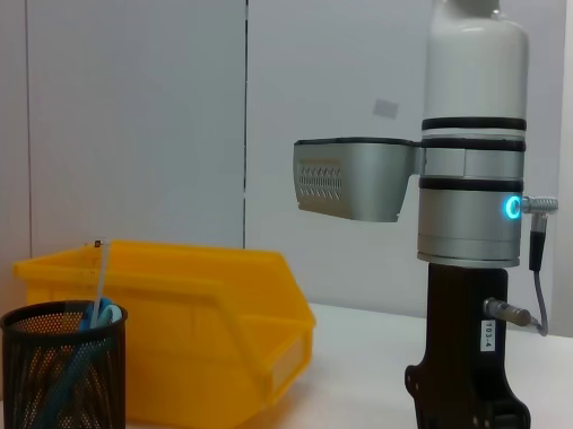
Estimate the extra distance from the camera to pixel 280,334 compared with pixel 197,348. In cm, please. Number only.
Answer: 10.6
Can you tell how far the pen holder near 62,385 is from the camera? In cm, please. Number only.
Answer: 43.4
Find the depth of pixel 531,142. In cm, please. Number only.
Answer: 83.8
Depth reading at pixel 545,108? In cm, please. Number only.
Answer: 82.9
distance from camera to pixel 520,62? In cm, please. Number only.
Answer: 40.2
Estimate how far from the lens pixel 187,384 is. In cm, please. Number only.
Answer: 52.3
